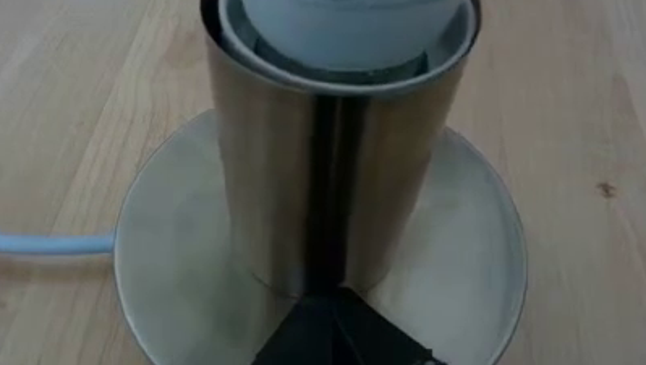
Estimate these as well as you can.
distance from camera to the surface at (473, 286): 5.3 in
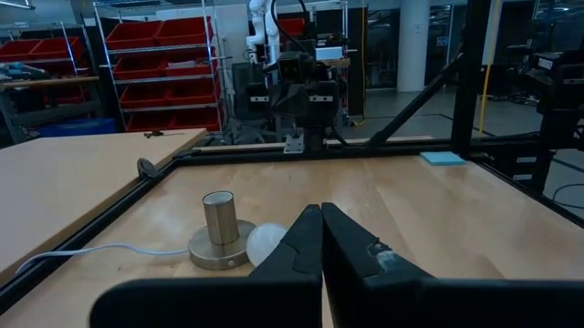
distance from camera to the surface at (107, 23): 144.9 in
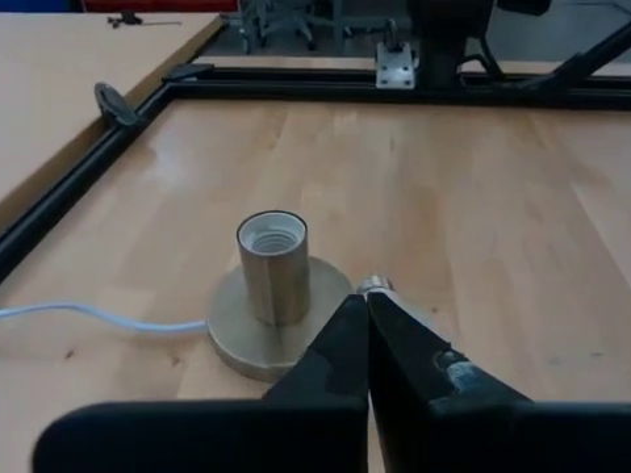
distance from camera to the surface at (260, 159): 18.2 in
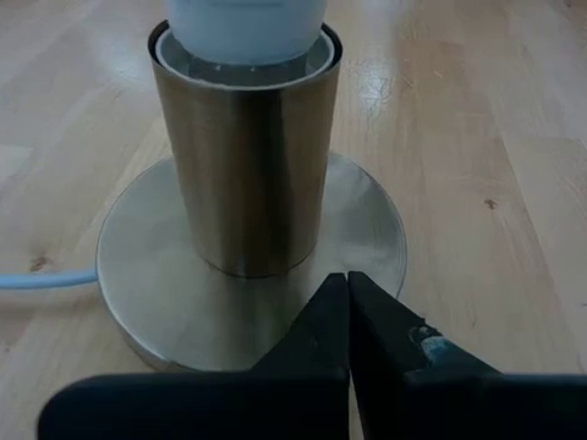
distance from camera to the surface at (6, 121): 7.4 in
